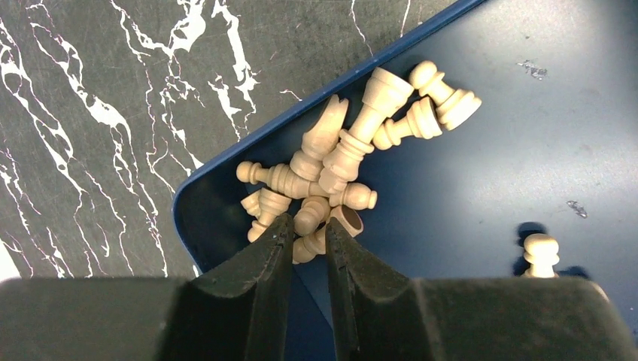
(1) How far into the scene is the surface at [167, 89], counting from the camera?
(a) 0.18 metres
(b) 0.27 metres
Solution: a
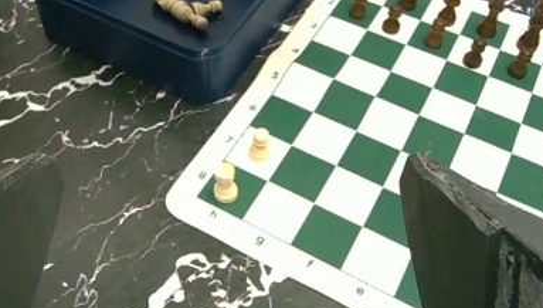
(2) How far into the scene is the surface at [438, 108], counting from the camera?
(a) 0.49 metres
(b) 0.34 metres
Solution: a
